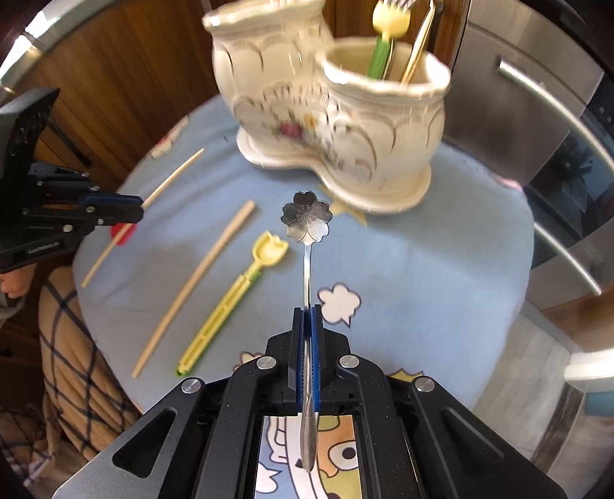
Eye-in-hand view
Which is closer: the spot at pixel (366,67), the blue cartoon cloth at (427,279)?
the spot at pixel (366,67)

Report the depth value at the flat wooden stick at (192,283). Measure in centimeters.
18.5 centimeters

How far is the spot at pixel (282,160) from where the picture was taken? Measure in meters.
0.201 meters

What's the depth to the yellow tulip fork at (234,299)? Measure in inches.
6.9 inches

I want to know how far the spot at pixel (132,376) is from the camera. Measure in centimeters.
15.7 centimeters

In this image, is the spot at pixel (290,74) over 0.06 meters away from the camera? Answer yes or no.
yes

